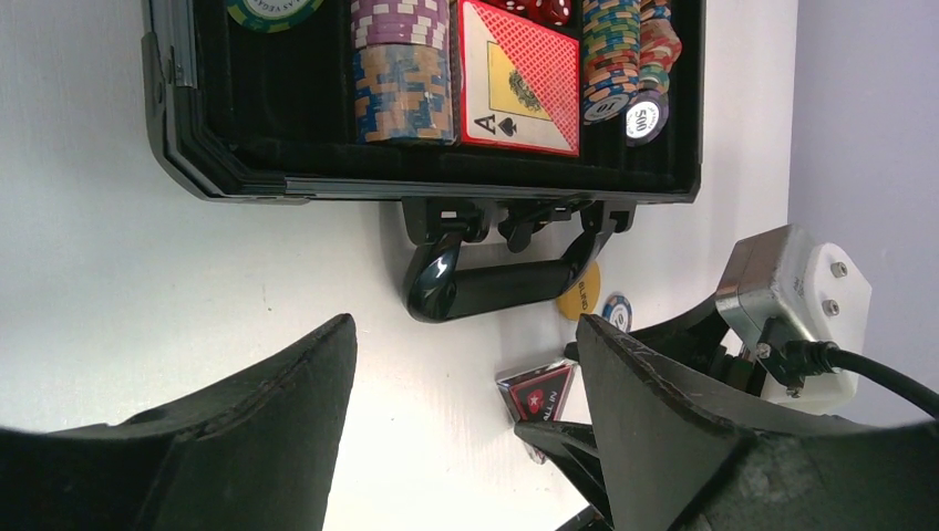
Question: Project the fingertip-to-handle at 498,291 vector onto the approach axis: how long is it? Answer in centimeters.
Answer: 6.5

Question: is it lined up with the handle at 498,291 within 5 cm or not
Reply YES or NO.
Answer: NO

